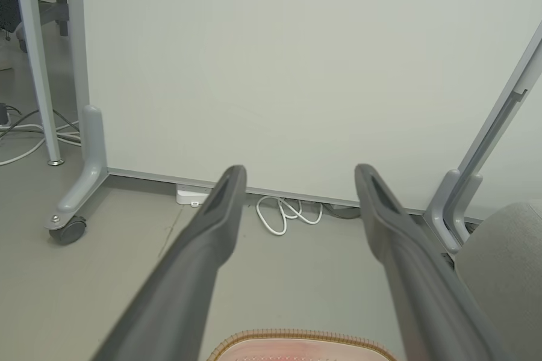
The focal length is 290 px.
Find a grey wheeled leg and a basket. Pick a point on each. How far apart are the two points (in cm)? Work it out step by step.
Grey wheeled leg: pixel (65, 225), depth ≈ 59.5 cm
Basket: pixel (327, 354), depth ≈ 44.1 cm
Difference in the image plane ≈ 55.9 cm
Depth difference = 59.5 − 44.1 = 15.4 cm
Total distance = √(difference in the image plane² + depth difference²) = √(55.9² + 15.4²) = 58.0 cm
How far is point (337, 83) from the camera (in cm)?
68.3
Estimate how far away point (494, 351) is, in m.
0.05
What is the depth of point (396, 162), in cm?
81.2
